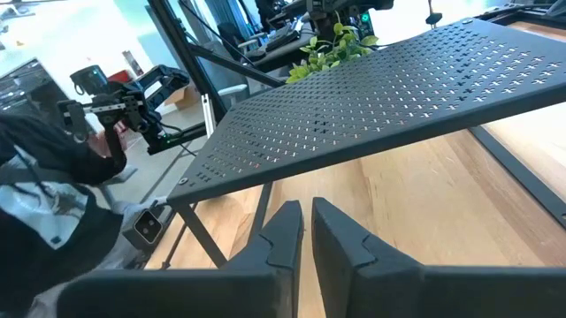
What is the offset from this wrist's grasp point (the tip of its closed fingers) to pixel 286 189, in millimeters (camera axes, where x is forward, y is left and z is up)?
(327, 2, -28)

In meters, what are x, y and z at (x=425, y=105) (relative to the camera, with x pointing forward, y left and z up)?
(0.202, -0.103, 0.038)

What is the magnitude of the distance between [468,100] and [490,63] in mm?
57

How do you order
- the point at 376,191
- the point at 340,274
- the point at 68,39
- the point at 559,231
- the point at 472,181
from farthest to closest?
the point at 68,39 → the point at 376,191 → the point at 472,181 → the point at 559,231 → the point at 340,274

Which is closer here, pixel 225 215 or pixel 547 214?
pixel 547 214

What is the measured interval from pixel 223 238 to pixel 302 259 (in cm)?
13.4

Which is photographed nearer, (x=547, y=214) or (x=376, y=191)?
(x=547, y=214)

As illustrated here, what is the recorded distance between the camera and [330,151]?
0.660 ft

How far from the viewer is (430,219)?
0.290 metres

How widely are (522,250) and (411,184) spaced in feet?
0.412

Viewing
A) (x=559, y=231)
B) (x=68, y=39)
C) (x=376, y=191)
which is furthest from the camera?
(x=68, y=39)

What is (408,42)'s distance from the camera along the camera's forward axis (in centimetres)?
33.4

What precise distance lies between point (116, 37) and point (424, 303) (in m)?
5.014

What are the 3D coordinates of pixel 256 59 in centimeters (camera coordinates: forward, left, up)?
(122.4, 10.1, 42.5)

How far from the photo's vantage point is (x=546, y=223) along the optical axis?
24.1 cm

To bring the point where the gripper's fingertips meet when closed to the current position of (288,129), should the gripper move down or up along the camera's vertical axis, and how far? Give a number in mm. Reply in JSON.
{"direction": "up", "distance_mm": 45}

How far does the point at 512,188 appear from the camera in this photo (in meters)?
0.281

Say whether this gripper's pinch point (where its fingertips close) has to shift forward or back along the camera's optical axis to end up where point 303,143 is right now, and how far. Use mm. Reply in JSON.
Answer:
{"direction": "forward", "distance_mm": 117}

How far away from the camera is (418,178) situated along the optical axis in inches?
13.53

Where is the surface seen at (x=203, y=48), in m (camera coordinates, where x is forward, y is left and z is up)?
(0.733, 0.196, 0.284)

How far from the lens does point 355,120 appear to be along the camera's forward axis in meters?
0.223

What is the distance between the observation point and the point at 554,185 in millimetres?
264

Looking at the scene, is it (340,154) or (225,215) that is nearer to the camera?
(340,154)

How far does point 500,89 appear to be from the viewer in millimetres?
182

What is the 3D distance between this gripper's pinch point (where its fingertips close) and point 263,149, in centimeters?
14.2

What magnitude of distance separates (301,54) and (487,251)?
1.077m

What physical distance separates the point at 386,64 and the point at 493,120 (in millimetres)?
153
